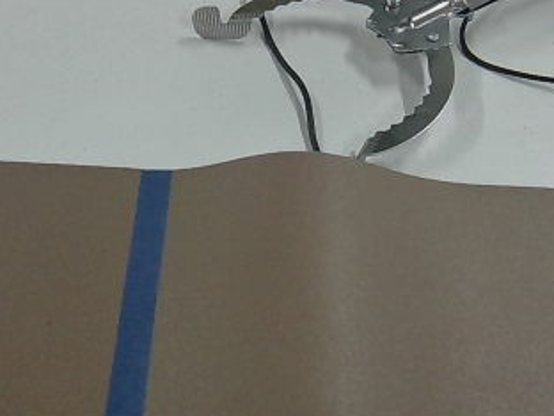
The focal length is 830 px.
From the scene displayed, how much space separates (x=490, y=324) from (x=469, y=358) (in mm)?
14

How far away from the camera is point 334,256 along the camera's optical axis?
0.830 ft

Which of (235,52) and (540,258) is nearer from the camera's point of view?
(540,258)

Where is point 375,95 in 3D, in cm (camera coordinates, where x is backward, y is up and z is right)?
(-46.4, 6.4, 5.6)

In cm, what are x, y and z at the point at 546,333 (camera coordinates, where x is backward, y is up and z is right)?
(-24.2, -3.6, 7.9)

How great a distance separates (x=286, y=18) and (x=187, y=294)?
299 millimetres

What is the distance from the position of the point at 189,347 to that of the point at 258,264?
0.034 m

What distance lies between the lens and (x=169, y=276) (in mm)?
245

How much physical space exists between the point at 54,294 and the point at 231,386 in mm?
59

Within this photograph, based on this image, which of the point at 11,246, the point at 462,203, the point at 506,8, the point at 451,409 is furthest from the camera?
the point at 506,8

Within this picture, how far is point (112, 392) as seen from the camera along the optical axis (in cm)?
22.1

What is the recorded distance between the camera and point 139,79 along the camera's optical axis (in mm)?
459

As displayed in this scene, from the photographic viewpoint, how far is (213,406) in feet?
0.722

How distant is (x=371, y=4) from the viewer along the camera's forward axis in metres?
0.483

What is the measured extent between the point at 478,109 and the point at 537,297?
9.10 inches

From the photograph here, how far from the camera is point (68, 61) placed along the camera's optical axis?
464mm

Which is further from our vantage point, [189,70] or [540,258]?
[189,70]

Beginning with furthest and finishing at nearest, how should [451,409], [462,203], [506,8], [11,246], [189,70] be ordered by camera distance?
[506,8] > [189,70] > [462,203] > [11,246] > [451,409]

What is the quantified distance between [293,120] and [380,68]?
0.226 feet

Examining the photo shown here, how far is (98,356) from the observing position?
0.227m

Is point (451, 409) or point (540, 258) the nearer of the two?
point (451, 409)

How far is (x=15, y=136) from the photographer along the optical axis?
0.424 m

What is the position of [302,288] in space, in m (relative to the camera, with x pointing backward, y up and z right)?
(-0.245, -0.024, 0.008)
